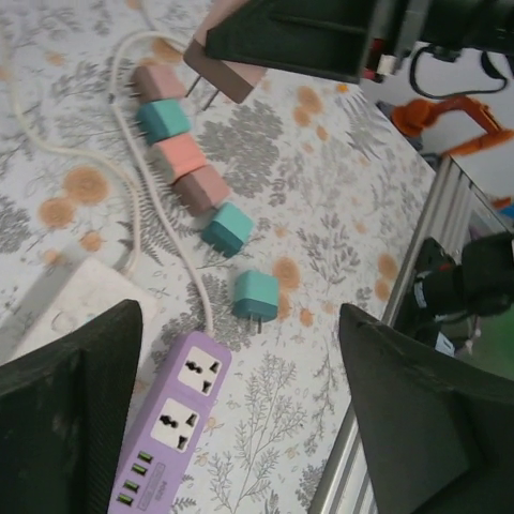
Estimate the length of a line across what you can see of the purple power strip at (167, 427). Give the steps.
Actual size ≈ 5.5 cm
Edges: (137, 415), (197, 440)
Size in the image = √((197 - 137)² + (440 - 415)²) = 65 px
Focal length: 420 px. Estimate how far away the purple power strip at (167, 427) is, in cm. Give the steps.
Depth = focal length × actual size / size in the image = 420 × 5.5 / 65 = 35.5 cm
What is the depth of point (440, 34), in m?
0.221
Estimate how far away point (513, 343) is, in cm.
68.6
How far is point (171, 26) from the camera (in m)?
0.519
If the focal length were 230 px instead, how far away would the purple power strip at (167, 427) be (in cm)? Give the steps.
Depth = focal length × actual size / size in the image = 230 × 5.5 / 65 = 19.5 cm
